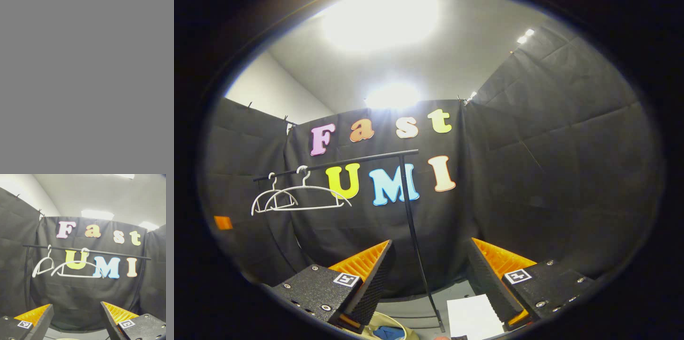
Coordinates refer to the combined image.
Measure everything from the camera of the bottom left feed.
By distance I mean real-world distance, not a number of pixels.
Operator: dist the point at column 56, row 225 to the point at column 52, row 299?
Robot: 121.8 centimeters
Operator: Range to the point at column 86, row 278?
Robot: 114.0 centimeters
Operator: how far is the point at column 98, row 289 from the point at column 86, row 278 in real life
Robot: 23.3 centimeters
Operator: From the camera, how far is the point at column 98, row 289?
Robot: 112.2 centimeters
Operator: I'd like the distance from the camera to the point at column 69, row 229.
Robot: 122.4 centimeters
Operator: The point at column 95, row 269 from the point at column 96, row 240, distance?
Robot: 44.7 centimeters
